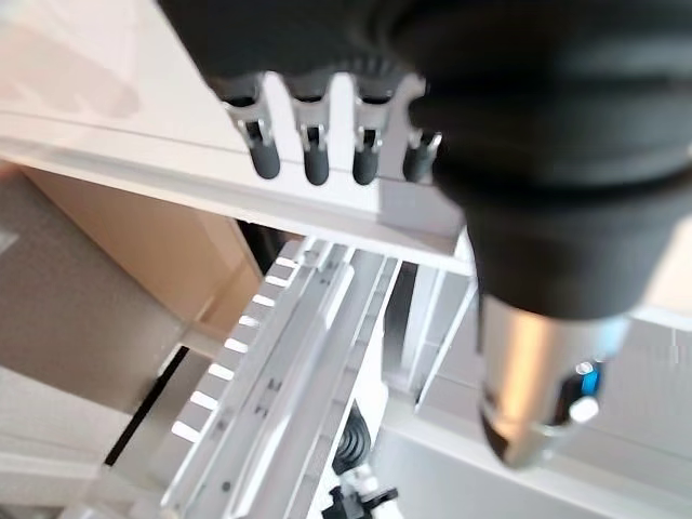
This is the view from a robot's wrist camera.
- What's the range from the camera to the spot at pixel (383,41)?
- about 6.2 centimeters
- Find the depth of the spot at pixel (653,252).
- about 6.0 centimeters
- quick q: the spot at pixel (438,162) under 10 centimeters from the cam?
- yes
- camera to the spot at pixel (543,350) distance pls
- about 7.8 centimeters
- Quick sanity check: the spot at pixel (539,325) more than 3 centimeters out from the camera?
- yes
